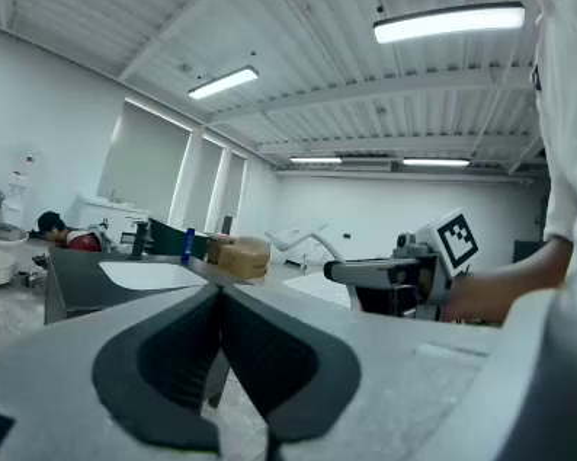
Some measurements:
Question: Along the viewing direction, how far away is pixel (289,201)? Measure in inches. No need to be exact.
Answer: 227 inches.

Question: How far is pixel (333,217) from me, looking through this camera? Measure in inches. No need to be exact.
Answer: 213 inches.

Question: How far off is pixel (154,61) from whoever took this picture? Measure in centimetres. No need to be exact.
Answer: 206 centimetres.

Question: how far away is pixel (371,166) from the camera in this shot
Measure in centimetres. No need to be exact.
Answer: 489 centimetres.

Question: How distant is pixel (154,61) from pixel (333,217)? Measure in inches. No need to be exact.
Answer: 190 inches.

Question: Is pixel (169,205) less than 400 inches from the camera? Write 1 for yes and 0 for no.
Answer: 1

